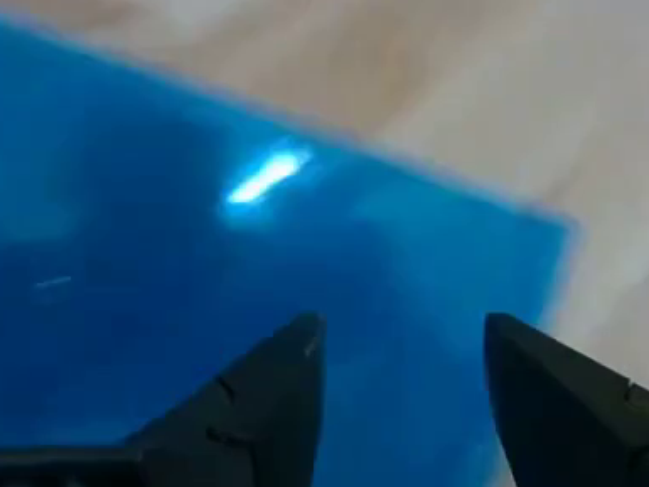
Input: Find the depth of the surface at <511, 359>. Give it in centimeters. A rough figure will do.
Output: About 9 centimeters from the camera.
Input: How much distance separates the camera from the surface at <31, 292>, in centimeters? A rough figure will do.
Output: It's about 14 centimeters away.
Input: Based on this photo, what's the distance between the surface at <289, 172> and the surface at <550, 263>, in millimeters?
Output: Estimated: 107 millimeters.
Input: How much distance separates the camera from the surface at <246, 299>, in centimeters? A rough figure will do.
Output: The depth is 16 centimeters.
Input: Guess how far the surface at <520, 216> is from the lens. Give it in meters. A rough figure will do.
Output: Estimated at 0.19 meters.
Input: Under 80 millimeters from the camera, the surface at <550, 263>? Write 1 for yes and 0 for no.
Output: 0
